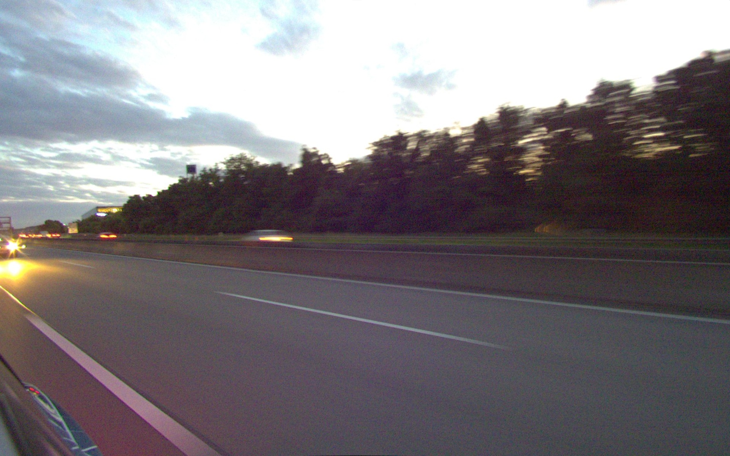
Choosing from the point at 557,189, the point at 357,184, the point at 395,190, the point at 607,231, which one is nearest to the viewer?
the point at 607,231

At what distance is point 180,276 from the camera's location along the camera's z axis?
44.4 feet

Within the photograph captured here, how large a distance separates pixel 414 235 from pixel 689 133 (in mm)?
22626

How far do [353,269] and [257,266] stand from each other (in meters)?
5.19

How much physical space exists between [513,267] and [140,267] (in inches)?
626

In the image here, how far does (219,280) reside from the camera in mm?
12045

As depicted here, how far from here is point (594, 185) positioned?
96.4 ft

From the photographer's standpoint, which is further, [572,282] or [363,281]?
[363,281]

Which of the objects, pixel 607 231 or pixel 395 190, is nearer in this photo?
pixel 607 231

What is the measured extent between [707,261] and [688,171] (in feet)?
83.8

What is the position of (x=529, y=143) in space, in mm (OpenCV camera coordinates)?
(17771, -8428, 39519)

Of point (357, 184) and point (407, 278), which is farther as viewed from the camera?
point (357, 184)

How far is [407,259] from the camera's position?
10.7m

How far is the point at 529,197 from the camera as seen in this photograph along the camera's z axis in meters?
35.4

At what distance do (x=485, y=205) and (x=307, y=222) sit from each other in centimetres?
2566

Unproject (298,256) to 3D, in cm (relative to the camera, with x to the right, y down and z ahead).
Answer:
(-221, 105, 1387)

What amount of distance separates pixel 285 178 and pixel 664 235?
50.7 metres

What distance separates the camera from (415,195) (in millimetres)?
39789

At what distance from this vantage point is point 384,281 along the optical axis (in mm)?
10961

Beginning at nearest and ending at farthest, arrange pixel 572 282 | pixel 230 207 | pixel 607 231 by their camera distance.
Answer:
pixel 572 282 < pixel 607 231 < pixel 230 207

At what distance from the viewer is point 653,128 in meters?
29.3

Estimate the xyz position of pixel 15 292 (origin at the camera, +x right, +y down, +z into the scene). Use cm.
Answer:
(-900, 168, 992)

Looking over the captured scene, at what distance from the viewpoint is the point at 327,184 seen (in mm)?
57108
